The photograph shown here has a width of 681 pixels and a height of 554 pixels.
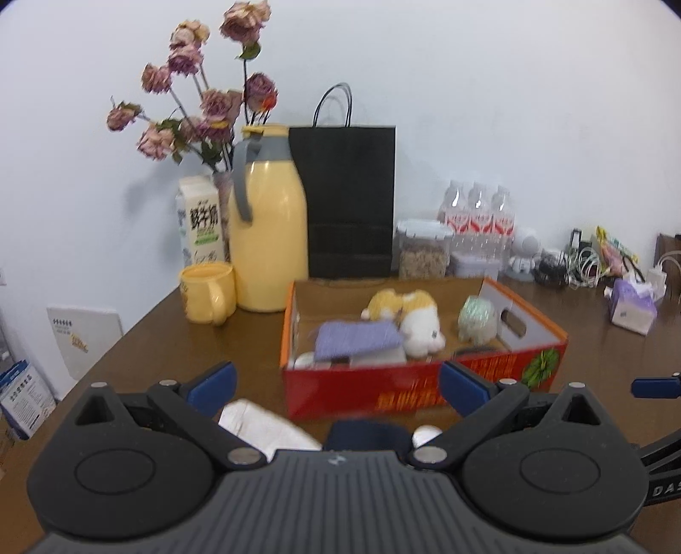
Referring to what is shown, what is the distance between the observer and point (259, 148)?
1.509ft

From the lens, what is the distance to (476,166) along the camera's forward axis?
0.681 meters

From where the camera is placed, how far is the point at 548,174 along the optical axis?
675 mm

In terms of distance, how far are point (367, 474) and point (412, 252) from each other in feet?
1.984

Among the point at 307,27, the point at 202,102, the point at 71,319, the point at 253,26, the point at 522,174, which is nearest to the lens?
the point at 253,26

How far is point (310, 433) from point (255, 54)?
1.722 ft

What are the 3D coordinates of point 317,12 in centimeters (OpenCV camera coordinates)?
(-5.2, -65.1, 55.0)

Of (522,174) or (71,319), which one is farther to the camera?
(71,319)

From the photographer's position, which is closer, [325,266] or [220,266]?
[220,266]

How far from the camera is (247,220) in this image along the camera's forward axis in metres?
0.469

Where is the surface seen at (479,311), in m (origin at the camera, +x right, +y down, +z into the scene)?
(0.200, 0.038, 0.420)

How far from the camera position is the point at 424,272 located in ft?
2.080

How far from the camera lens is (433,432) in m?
0.268

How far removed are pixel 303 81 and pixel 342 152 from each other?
0.755ft

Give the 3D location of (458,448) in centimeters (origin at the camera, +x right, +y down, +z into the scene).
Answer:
(2.7, 3.7, 6.1)

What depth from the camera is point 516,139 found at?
649 millimetres

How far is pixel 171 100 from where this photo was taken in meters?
0.625

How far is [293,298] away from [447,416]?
0.843 ft

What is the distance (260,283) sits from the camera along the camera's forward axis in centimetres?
51.6

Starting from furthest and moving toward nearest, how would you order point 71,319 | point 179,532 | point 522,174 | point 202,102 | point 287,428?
point 71,319 > point 522,174 > point 202,102 > point 287,428 > point 179,532

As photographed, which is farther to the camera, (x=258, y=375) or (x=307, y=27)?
(x=307, y=27)

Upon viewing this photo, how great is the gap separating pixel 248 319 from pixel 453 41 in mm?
779

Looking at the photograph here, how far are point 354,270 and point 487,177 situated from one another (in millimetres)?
409
